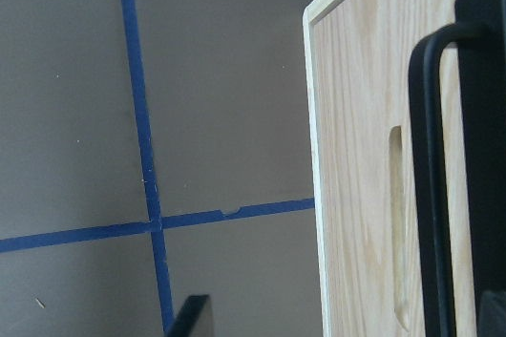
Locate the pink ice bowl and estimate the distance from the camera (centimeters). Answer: not in frame
Move the jaws to point at the black handle at (432, 259): how far each way (centimeters)? Answer: right by 3.4, then up by 1.3
